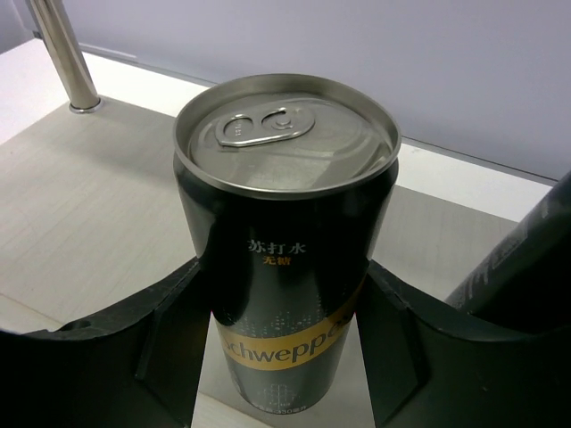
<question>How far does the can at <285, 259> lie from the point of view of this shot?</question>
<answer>8.1 cm</answer>
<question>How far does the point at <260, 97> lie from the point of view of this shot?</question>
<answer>9.7 cm</answer>
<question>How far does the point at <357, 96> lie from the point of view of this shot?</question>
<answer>9.3 cm</answer>
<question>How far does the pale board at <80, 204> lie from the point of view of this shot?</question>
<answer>25.1 cm</answer>
